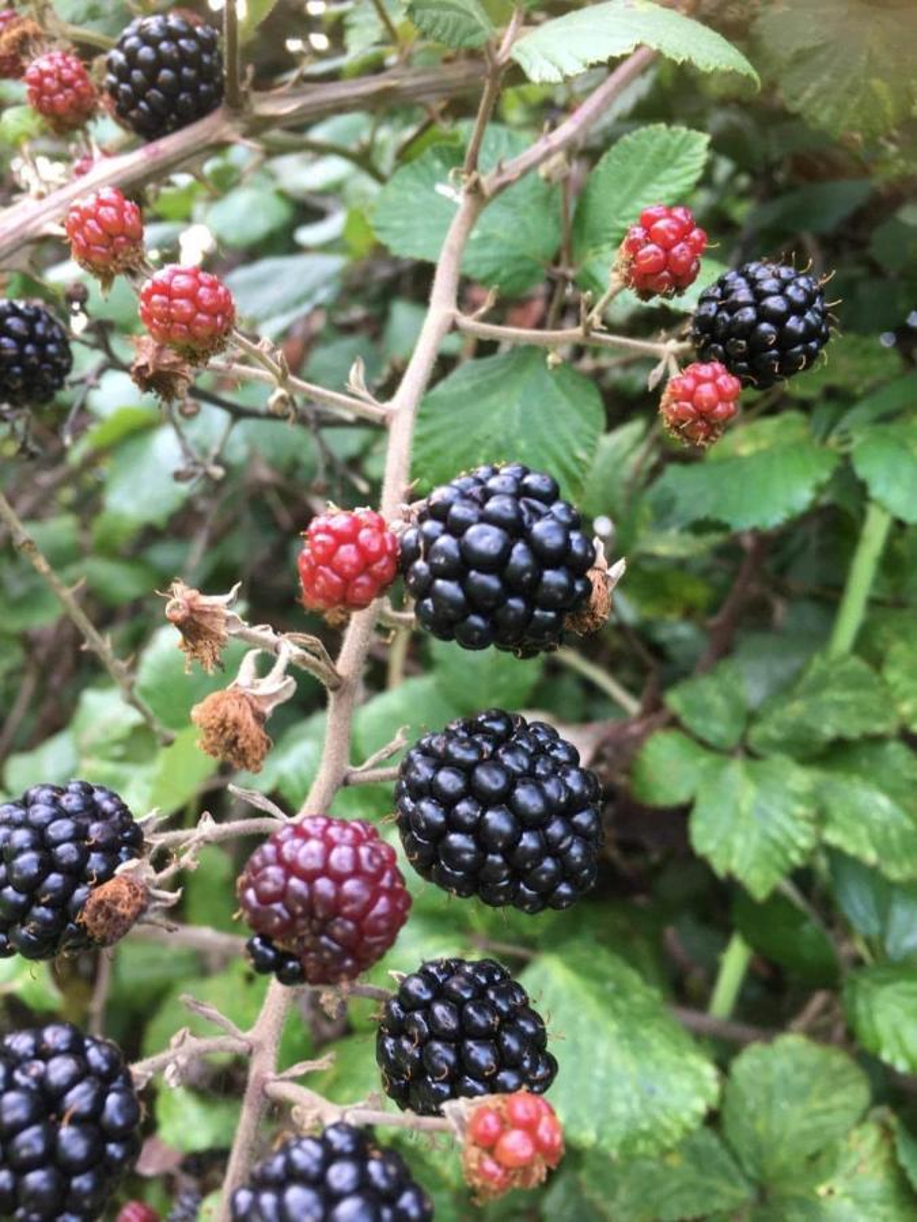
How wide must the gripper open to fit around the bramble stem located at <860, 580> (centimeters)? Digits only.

0.4

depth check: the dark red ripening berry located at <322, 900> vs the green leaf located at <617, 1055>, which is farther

green leaf

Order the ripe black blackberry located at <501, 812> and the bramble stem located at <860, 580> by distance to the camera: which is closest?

ripe black blackberry

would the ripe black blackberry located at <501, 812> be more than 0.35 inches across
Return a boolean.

true

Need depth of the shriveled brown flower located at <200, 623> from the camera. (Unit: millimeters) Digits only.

170

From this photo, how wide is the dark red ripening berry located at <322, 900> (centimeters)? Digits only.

1.7

